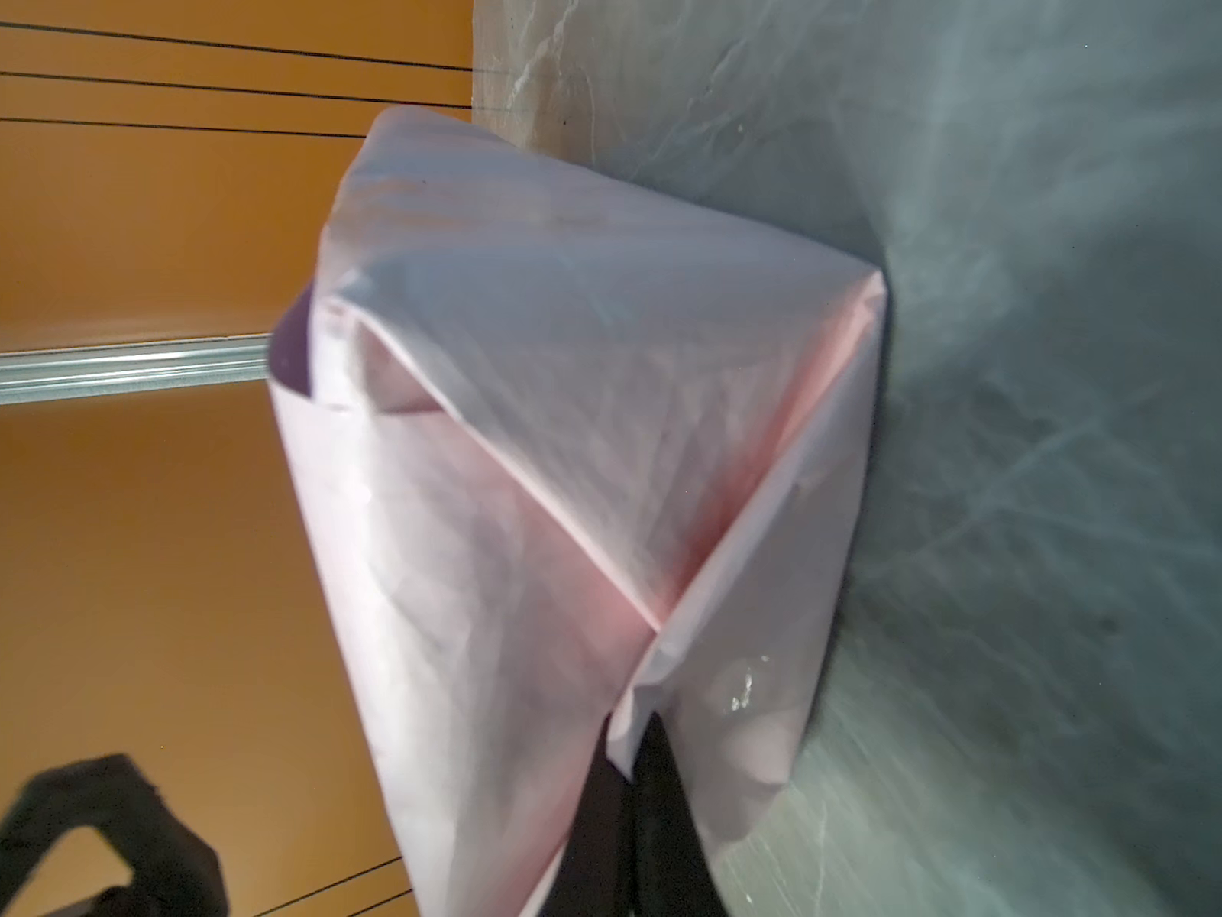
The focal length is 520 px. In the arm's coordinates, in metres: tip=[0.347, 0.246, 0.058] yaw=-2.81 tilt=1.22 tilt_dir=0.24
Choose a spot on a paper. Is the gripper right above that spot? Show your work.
Paper: pixel (498, 380)
Spot straight below the gripper: (627, 737)
Error right in the image ≈ -0.001 m
Error up in the image ≈ 0.065 m
Image right, in the arm's axes = (cos(yaw), sin(yaw)) = (cos(-2.81), sin(-2.81)) = (-0.946, -0.326)
Image up, in the arm's axes = (-sin(yaw), cos(yaw)) = (0.326, -0.946)
Move = error right * image right + error up * image up = -0.001 * (-0.946, -0.326) + 0.065 * (0.326, -0.946) = (0.022, -0.061) m
Goal = tip + move = (0.347, 0.246) + (0.022, -0.061) = (0.369, 0.185) m
Length of the move = sqrt(0.022^2 + (-0.061)^2) = 0.065 m
Lined up (within 0.02 m)? 0.065 >= 0.02, so no
